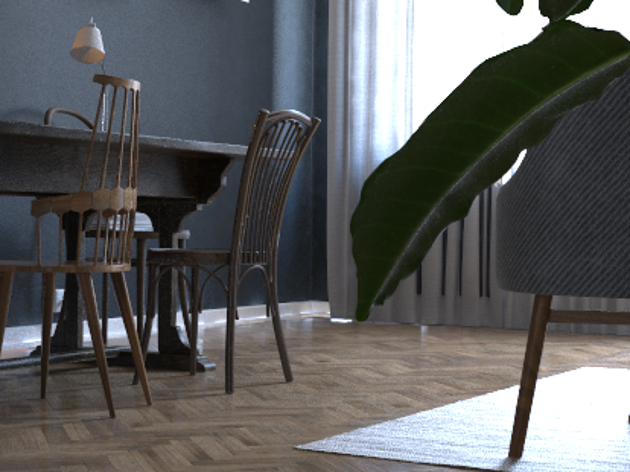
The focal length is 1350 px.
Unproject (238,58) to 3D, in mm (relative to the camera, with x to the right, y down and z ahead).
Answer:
(-366, -847, 6442)

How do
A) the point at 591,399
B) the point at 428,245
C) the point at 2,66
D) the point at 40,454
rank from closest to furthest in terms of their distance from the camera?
the point at 428,245 → the point at 40,454 → the point at 591,399 → the point at 2,66

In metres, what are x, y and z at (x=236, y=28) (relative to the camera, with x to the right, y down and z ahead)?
(-0.37, -0.99, 6.43)

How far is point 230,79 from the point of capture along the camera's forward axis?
251 inches

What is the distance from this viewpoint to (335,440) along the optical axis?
9.93 feet

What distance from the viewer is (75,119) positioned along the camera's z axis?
5.42 metres

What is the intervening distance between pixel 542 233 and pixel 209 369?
1.96m

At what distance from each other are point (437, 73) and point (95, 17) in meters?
1.80

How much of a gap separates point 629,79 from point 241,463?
108 cm

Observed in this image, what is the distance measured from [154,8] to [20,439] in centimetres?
318

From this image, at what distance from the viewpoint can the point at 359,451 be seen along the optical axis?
2880 mm

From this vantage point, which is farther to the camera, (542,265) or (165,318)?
(165,318)

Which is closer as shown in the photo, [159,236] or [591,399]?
[591,399]

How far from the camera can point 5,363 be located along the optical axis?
4.07m

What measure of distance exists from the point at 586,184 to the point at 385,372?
1964mm

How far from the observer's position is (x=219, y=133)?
632cm

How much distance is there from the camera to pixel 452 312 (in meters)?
6.48

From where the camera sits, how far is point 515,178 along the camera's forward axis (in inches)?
108

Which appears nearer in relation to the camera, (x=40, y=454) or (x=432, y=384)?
(x=40, y=454)

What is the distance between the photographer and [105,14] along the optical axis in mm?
5568

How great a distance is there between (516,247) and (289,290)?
13.8 feet

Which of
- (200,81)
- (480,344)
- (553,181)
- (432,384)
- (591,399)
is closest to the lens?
(553,181)

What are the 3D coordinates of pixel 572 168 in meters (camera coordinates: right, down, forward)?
(0.50, -0.13, 2.60)
